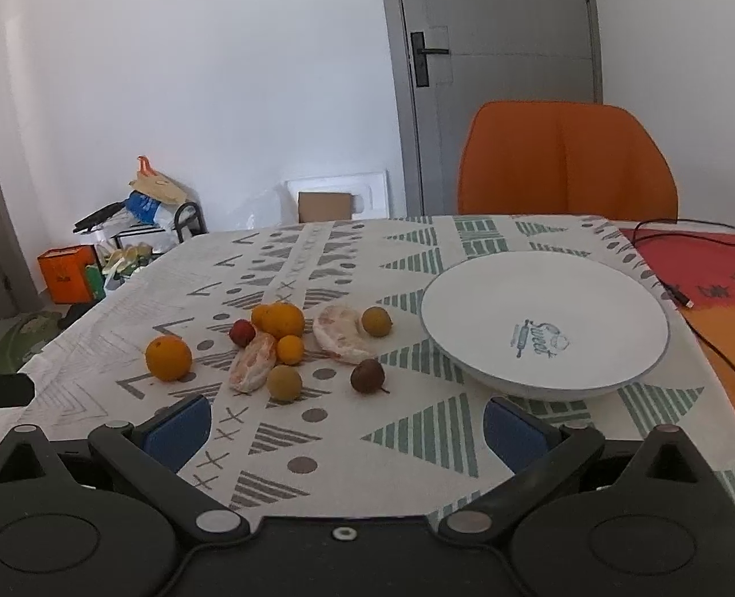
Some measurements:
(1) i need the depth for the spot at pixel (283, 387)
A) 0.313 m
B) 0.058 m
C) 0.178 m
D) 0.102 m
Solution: A
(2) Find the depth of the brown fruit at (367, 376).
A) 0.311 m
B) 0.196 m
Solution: A
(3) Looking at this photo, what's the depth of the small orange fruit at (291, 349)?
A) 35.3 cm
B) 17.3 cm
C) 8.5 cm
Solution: A
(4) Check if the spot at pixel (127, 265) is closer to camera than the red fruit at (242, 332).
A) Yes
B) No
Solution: B
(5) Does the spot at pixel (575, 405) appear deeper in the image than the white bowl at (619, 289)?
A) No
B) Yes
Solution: A
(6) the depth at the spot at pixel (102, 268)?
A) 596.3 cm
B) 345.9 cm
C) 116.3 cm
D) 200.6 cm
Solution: D
